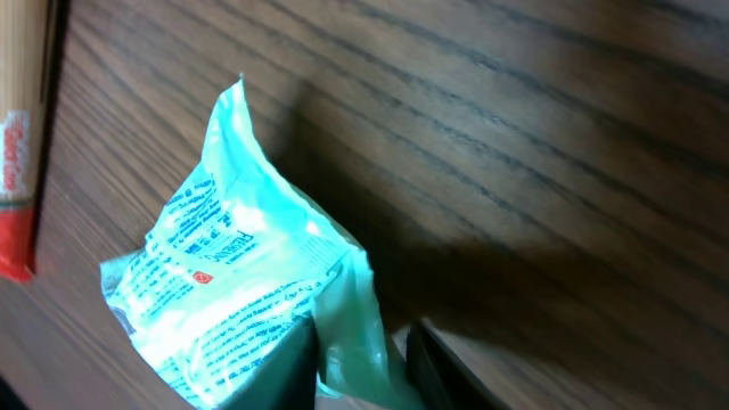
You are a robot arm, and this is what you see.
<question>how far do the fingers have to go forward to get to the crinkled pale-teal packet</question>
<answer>Roughly 0.3 in ahead of the tips.</answer>
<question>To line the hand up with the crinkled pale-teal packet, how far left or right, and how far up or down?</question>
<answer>1.1 in to the left and 0.7 in up, roughly.</answer>
